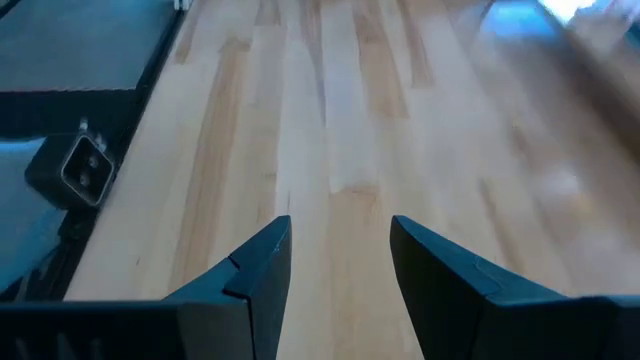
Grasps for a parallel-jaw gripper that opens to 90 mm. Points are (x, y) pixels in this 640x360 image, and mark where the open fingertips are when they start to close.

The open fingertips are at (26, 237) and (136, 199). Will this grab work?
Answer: No

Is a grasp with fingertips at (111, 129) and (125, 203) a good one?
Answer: No

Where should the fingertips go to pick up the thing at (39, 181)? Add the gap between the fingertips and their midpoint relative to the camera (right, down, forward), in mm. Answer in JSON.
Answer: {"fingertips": [[45, 219], [118, 143]], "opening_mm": 78, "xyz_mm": [-182, -3, 252]}

